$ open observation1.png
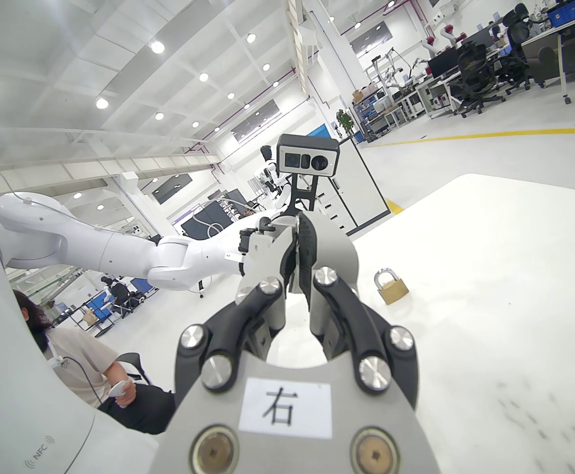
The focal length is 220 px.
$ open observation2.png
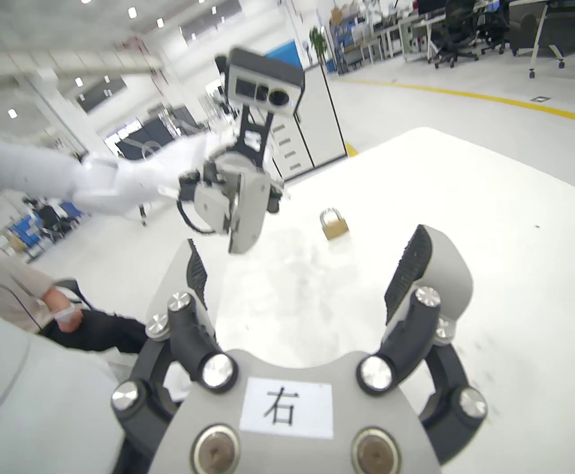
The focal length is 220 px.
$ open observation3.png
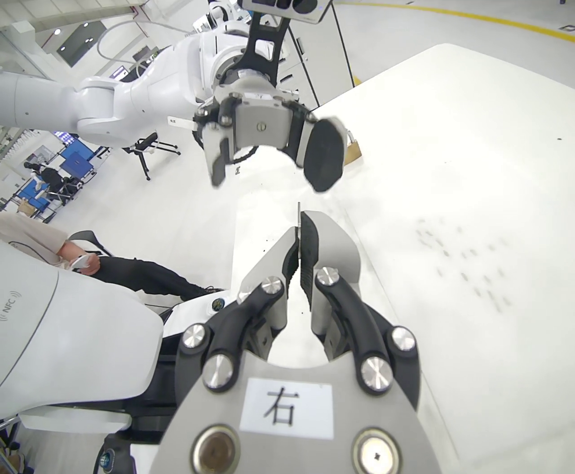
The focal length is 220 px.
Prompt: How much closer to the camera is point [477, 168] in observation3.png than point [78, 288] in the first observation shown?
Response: 4.42 m.

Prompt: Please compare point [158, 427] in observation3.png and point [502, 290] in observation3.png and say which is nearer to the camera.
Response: Point [502, 290] in observation3.png.

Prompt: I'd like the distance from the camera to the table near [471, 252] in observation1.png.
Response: 0.34 m.

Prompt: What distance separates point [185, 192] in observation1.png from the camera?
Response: 5.92 m.

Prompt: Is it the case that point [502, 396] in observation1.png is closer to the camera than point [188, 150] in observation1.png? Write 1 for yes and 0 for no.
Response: 1

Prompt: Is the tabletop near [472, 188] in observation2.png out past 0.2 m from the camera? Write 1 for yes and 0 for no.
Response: 1

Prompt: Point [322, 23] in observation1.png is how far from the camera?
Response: 4.38 m.

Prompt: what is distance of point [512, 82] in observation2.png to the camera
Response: 1.94 m.

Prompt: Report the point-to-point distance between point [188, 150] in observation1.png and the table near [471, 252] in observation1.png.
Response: 7.07 m.

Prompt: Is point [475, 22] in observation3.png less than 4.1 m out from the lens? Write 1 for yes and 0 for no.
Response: 1

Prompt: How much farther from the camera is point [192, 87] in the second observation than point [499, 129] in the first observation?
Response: 2.89 m.

